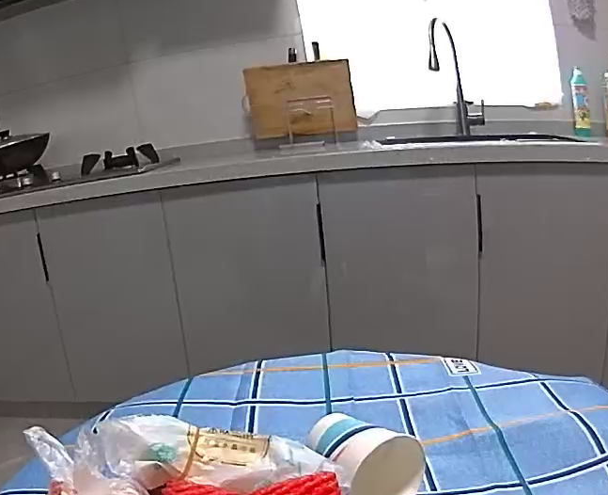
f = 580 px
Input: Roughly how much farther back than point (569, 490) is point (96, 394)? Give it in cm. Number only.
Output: 134
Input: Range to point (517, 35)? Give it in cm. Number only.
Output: 198
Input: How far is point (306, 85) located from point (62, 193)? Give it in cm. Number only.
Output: 88
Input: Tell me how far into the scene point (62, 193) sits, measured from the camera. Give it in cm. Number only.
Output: 156
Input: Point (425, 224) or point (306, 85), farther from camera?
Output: point (306, 85)
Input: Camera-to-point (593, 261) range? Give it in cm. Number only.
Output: 152
